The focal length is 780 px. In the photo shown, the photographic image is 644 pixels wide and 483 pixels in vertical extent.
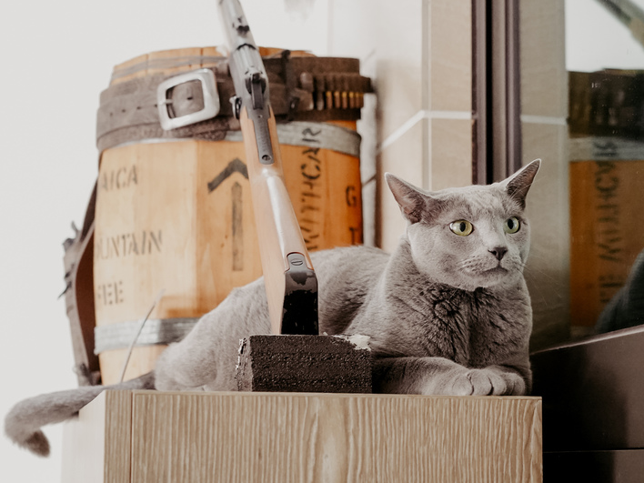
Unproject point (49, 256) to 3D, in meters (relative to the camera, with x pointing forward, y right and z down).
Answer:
(2.07, -0.70, 0.04)

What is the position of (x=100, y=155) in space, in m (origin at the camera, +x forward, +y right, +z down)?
(1.44, -0.40, -0.16)

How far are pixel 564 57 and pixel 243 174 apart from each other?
55 cm

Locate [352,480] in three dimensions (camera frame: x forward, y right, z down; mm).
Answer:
(702, 27, 213)

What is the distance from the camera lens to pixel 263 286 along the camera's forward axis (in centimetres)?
106

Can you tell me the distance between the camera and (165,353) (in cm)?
121

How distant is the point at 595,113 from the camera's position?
1025 millimetres

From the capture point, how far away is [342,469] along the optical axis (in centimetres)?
70

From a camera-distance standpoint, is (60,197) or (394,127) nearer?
(394,127)

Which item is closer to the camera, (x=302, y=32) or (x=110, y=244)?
(x=110, y=244)

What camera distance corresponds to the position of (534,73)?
1.19m

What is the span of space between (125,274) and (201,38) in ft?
3.19

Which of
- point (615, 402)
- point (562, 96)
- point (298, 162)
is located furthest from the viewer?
point (298, 162)

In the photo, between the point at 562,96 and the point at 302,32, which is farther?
the point at 302,32

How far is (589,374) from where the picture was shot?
91 centimetres

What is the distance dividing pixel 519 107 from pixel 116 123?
2.26 feet

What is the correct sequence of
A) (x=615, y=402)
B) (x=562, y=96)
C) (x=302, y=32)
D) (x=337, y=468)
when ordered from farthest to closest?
(x=302, y=32) → (x=562, y=96) → (x=615, y=402) → (x=337, y=468)

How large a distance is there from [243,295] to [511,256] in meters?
0.41

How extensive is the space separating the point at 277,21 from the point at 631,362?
151cm

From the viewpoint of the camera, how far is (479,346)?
0.87 meters

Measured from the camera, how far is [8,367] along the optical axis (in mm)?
2010

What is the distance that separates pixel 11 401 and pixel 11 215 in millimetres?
471

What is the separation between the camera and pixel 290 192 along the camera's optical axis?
1337 millimetres
